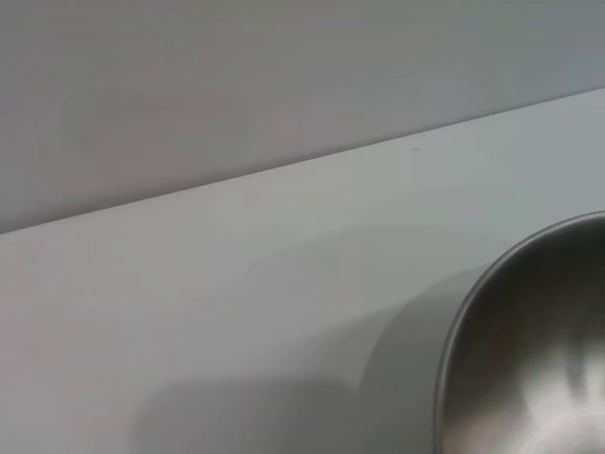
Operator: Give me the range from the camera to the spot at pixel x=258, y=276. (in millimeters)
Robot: 333 mm
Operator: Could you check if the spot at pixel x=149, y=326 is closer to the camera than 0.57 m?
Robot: yes
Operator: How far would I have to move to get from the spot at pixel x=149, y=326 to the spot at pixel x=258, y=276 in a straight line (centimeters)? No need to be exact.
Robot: 7 cm
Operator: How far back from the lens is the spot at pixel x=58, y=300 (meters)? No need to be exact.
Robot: 0.32 m
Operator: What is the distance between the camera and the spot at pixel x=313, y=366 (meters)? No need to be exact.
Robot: 0.29 m
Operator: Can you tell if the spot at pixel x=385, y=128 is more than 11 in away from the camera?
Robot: yes
